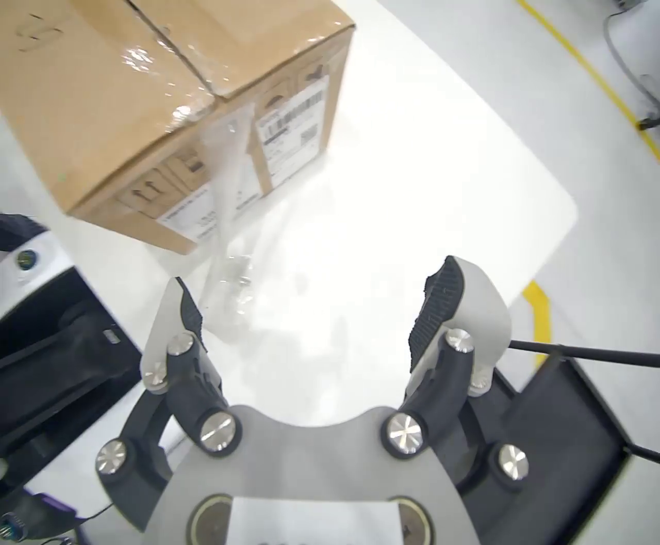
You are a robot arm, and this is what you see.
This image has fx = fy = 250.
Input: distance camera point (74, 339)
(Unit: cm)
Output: 56.9 cm.
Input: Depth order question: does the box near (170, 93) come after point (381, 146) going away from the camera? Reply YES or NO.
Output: NO.
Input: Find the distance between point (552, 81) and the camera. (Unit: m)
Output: 1.209 m.
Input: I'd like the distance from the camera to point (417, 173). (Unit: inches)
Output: 13.4 in.
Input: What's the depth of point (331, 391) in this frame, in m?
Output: 0.295 m.
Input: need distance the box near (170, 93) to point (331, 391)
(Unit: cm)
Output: 32.2 cm.
